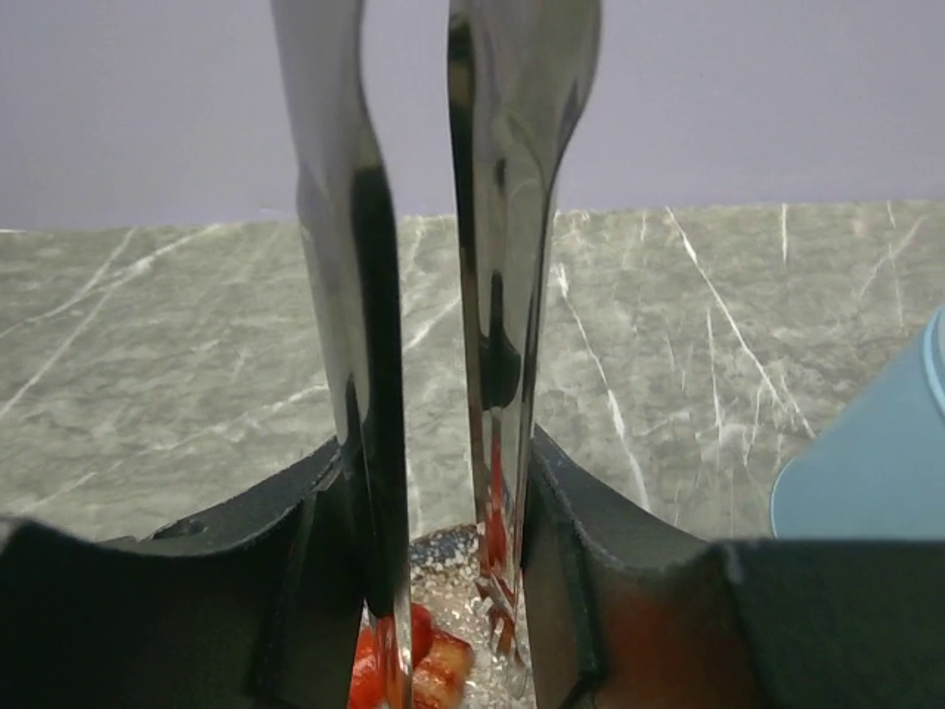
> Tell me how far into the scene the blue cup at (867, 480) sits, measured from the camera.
22.9 centimetres
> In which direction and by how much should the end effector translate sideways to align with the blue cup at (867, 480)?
Right 16.5 centimetres
